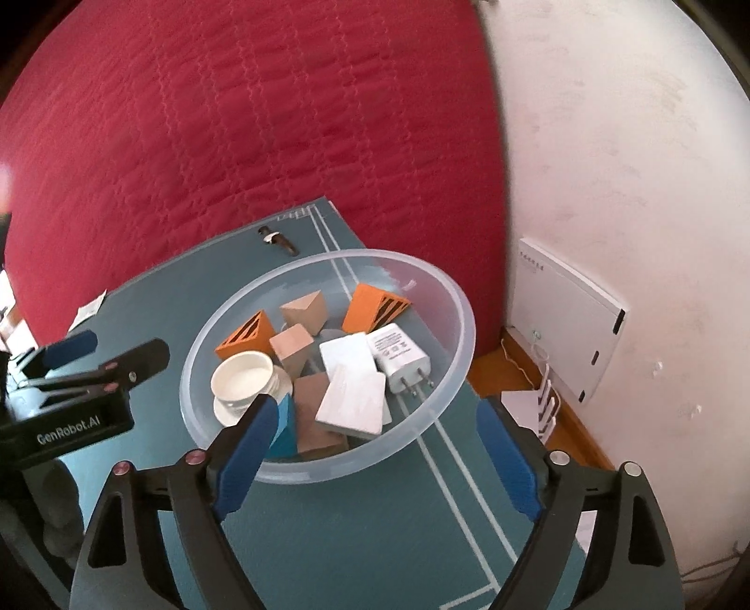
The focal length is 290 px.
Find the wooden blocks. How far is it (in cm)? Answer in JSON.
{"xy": [305, 310], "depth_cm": 22.5}
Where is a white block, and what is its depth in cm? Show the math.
Position in the image: (354, 399)
Endpoints: (325, 394), (382, 408)
Span in pixels = √((382 - 325)² + (408 - 394)²) = 59 px
Real span ≈ 2.9 cm
Distance = focal length × real span / span in pixels = 290 × 2.9 / 59 = 14.3 cm
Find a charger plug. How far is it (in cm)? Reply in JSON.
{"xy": [399, 357], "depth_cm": 18.2}
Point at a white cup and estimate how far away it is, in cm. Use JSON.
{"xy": [244, 380], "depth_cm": 19.0}
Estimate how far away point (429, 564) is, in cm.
10.2
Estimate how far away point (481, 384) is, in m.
0.982
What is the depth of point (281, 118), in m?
0.487
